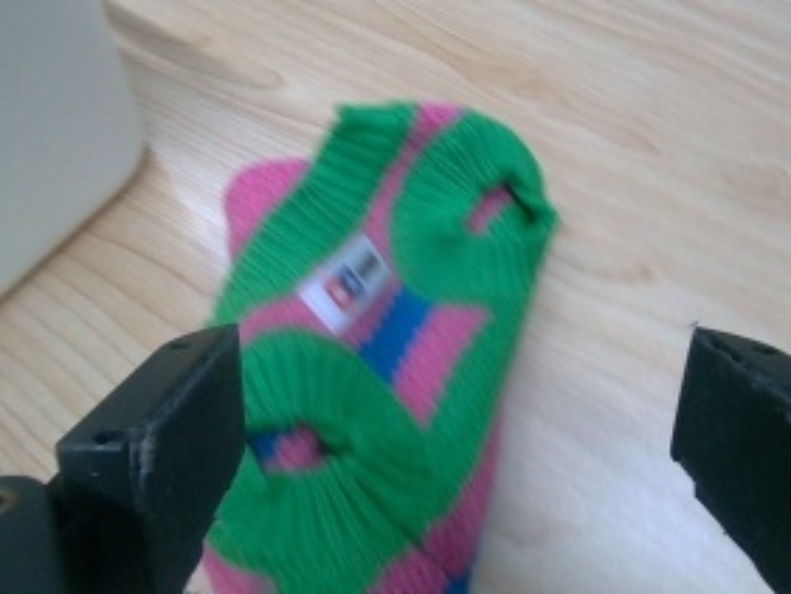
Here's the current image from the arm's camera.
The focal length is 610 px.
Q: In this image, is the small white label narrower than 40 millimetres? True or false?
A: true
